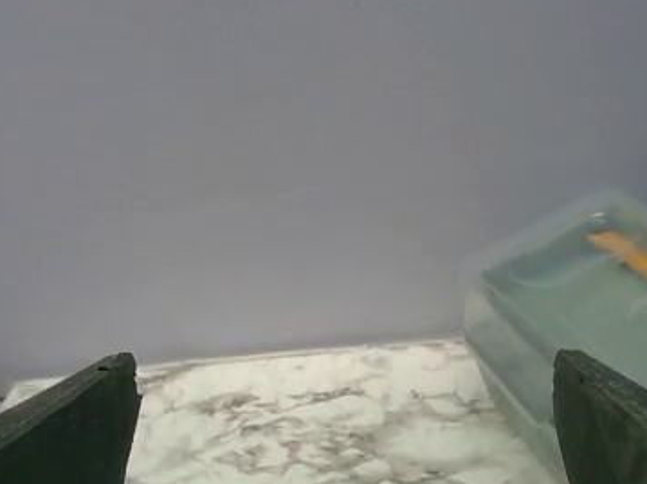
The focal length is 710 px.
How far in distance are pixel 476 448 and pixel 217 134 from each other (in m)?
0.447

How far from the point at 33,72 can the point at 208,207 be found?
235 mm

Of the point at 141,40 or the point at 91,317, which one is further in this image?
the point at 91,317

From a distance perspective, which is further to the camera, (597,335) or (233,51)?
(233,51)

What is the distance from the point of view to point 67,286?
3.232 ft

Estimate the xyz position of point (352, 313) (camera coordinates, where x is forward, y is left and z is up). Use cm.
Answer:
(92.2, -3.9, -9.5)

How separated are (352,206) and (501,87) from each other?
0.219m

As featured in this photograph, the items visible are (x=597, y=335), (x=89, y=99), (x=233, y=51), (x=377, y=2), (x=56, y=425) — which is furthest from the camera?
(x=89, y=99)

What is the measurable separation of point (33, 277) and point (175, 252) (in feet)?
0.736

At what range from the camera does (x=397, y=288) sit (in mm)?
881

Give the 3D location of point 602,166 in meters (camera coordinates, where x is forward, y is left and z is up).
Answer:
(0.725, -0.293, 0.079)

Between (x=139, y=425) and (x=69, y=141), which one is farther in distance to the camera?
(x=139, y=425)

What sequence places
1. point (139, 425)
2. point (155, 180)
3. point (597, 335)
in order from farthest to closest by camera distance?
point (139, 425) → point (155, 180) → point (597, 335)

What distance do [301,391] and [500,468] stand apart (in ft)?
0.934

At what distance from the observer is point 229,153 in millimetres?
803

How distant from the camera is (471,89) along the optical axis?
701 millimetres

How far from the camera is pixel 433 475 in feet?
2.440

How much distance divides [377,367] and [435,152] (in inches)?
11.81

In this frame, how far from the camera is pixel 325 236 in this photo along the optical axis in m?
0.851

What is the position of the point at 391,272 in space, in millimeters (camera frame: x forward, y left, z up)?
(866, -85, -38)

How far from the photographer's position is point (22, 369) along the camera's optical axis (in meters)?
1.116

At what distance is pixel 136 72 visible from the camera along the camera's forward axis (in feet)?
2.499

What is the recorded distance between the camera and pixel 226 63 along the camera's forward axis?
0.736 metres
